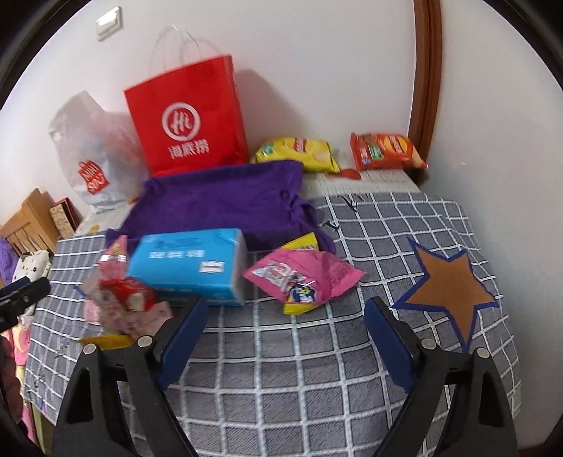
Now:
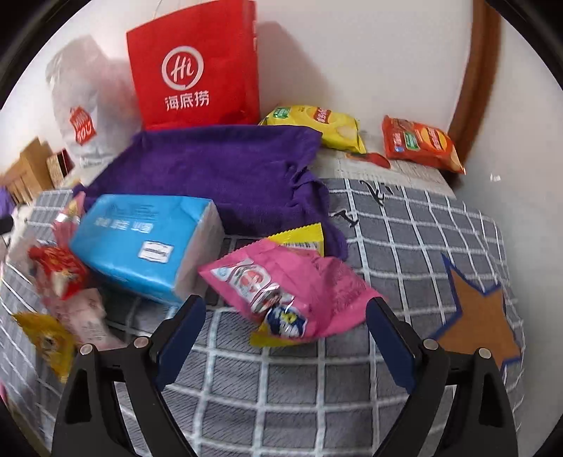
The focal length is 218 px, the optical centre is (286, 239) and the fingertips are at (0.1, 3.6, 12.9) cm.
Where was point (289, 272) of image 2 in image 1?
[301, 263]
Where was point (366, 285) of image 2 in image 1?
[350, 267]
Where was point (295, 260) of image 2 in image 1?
[302, 256]
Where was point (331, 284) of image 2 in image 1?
[327, 268]
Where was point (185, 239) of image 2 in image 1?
[230, 256]
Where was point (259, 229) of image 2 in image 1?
[272, 243]
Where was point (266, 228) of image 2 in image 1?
[277, 242]
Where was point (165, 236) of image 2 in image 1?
[216, 256]
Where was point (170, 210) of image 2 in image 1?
[212, 239]
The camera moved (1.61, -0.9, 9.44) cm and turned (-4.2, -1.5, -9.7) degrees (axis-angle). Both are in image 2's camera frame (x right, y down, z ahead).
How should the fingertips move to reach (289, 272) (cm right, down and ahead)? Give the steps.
Same point in image 1: (301, 263)
Lens distortion: small
Without the rotation = (301, 263) rotated by (4.2, 1.5, 9.7) degrees = (304, 250)
Parallax in y = 250 − 272 = -22 px
Pixels from centre = 250 − 239 = 11 px
Depth = (focal length × move down − pixels from centre × move ahead) / parallax = (218 × (-0.9) − 11 × 9.44) / (-22) = (-196.2 − 103.84) / (-22) = -300.04 / (-22) = 13.6 cm
Right of the camera = (x − centre x) × depth / focal length = (289 − 286) × 13.6 / 218 = 0.2 cm
Down from the camera = (y − centre y) × depth / focal length = (272 − 239) × 13.6 / 218 = 2.1 cm
From the fingertips = (right, down, depth) − fingertips = (0.2, 2.1, 13.6) − (0.1, 3.6, 12.9) = (0.1, -1.5, 0.7) cm
If I closed now, would that point be between the fingertips? maybe
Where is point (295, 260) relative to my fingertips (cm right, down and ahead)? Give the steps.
Same point in image 1: (302, 256)
Lens distortion: small
Without the rotation = (302, 256) rotated by (4.2, 1.5, 9.7) degrees = (306, 243)
Parallax in y = 243 − 260 = -17 px
Pixels from centre = 243 − 239 = 4 px
Depth = (focal length × move down − pixels from centre × move ahead) / parallax = (218 × (-0.9) − 4 × 9.44) / (-17) = (-196.2 − 37.76) / (-17) = -233.96 / (-17) = 13.8 cm
Right of the camera = (x − centre x) × depth / focal length = (295 − 286) × 13.8 / 218 = 0.6 cm
Down from the camera = (y − centre y) × depth / focal length = (260 − 239) × 13.8 / 218 = 1.3 cm
From the fingertips = (right, down, depth) − fingertips = (0.6, 1.3, 13.8) − (0.1, 3.6, 12.9) = (0.5, -2.3, 0.9) cm
If I closed now, would that point be between the fingertips? no
